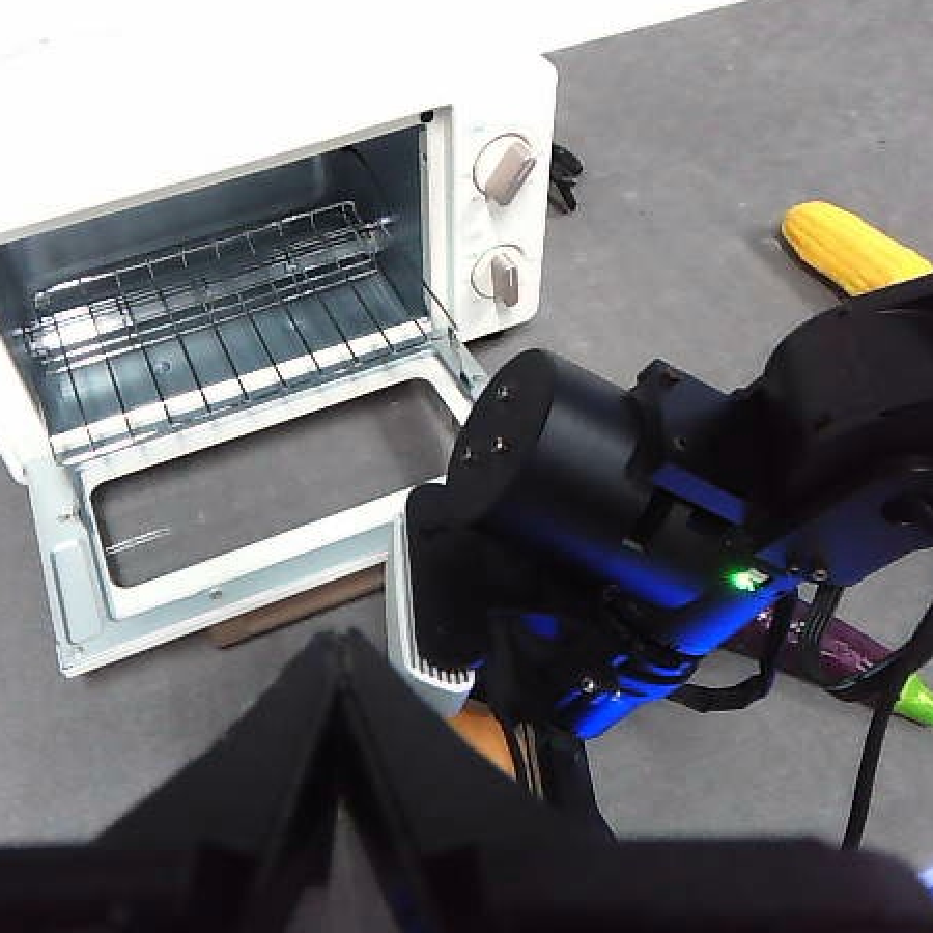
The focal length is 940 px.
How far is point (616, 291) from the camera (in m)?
0.690
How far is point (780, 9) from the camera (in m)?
0.941
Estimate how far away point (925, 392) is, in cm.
23.3
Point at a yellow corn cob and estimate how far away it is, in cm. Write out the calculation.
Position in the image: (834, 241)
Edge pixels: (836, 280), (870, 225)
Apparent span = √((870 − 836)² + (280 − 225)²) = 65 px
True span ≈ 4.2 cm
Distance = focal length × true span ÷ apparent span = 940 × 4.2 ÷ 65 = 60.7 cm
